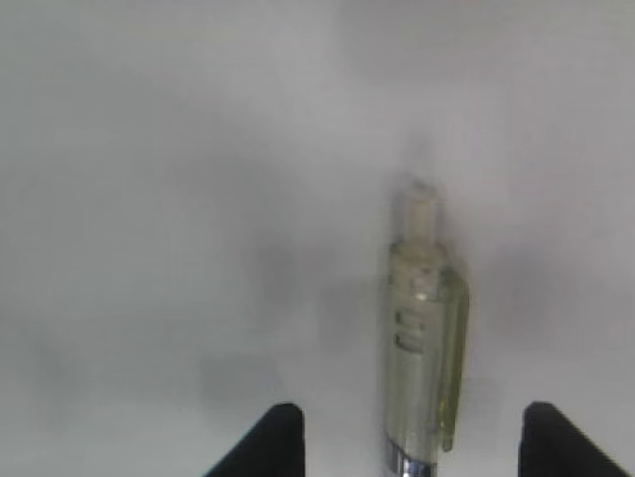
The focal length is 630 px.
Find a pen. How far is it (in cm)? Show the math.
Location: (419, 422)
Opposite edges: (384, 396), (459, 397)
Apparent size = √((459 - 384)² + (397 - 396)²) = 75 px
Actual size ≈ 1.6 cm
Depth = focal length · actual size / apparent size = 630 · 1.6 / 75 = 13.4 cm
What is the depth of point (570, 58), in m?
0.10
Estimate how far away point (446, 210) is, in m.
0.12
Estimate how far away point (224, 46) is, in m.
0.10
